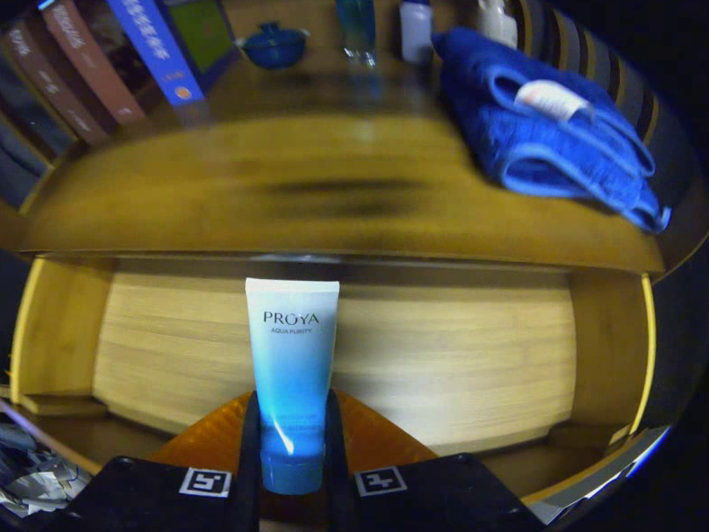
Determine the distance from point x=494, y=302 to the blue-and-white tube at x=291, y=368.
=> About 159 millimetres.
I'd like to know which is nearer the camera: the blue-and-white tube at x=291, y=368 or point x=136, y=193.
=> The blue-and-white tube at x=291, y=368.
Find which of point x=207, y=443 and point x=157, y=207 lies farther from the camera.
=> Point x=157, y=207.
